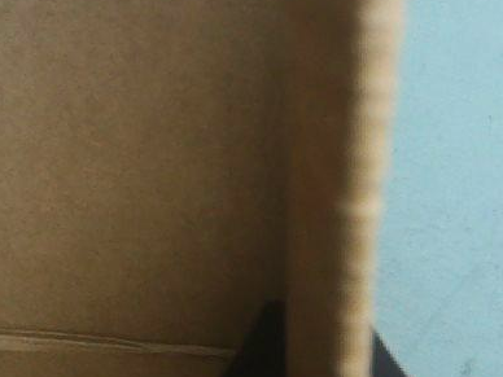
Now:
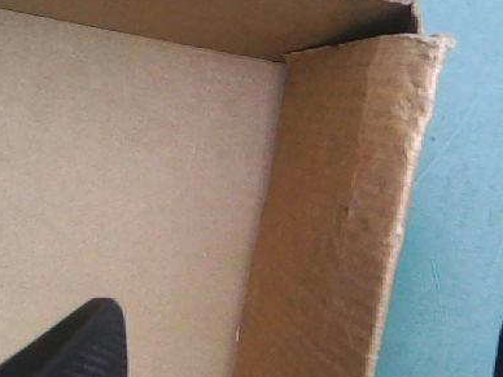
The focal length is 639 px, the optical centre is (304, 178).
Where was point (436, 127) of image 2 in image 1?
hidden
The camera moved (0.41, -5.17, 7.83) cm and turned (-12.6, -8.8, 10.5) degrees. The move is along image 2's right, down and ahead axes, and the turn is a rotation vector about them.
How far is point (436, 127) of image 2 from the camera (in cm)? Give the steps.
Match in image 1: hidden, so can't triangulate
Depth ≈ 26.6 cm
